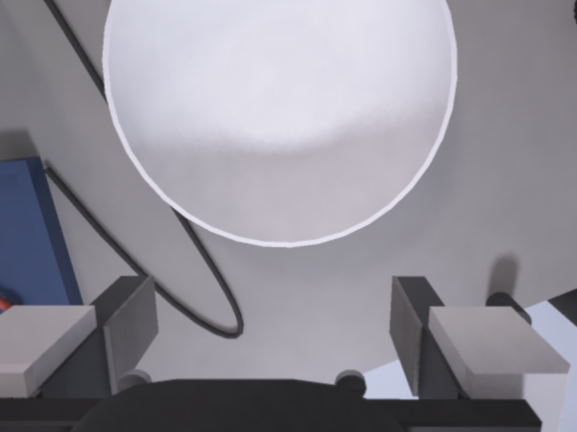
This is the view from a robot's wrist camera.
For a straight-on approach to point (313, 74), what lateral and vertical repositioning does the gripper need first?

Go 0.014 metres to the right and 0.079 metres up.

Measure how far the bowl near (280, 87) is from the gripper's fingertips.

Approximately 0.165 metres.

If the hand keeps moving straight where it points, how far until the fingertips are level with the tray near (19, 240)?

Around 0.152 metres to go.

How far must the end effector move forward until its tips are level with point (313, 74)?

Approx. 0.149 metres.

Which way is the tray, left or right of the gripper jaws?

Left!

